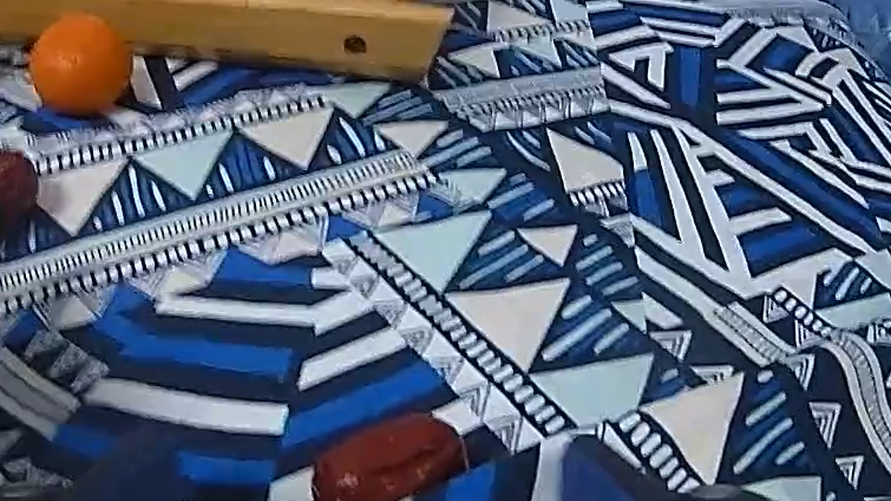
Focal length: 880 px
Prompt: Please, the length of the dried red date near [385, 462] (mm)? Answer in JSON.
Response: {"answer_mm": 31}

